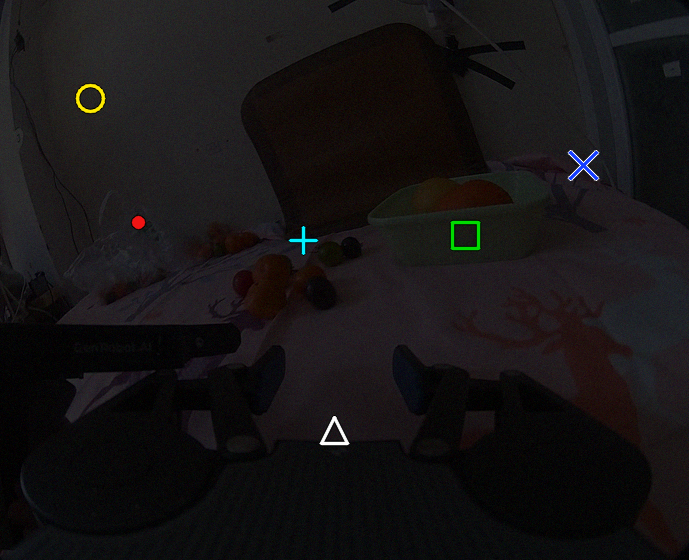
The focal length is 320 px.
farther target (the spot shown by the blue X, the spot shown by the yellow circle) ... spot shown by the yellow circle
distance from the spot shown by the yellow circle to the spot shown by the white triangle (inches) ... 39
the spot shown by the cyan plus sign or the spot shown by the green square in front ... spot shown by the green square
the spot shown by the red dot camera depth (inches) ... 24
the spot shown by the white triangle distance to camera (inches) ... 6
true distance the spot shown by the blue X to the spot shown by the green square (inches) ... 19
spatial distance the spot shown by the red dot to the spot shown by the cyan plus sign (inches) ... 15
